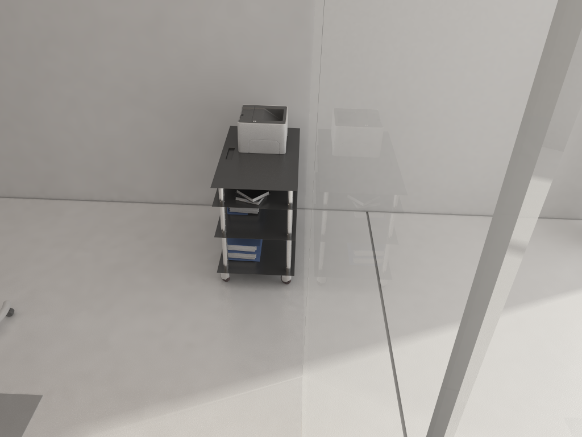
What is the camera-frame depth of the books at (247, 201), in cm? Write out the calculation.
Edges: (235, 198), (263, 200)
True size parallel to the image plane ≈ 19.1 cm
Size in pixels = sqrt((263 - 235)^2 + (200 - 198)^2) = 28 px
Focal length ≈ 500 px
Distance = focal length * true size / size in pixels = 500 * 19.1 / 28 = 341.1 cm
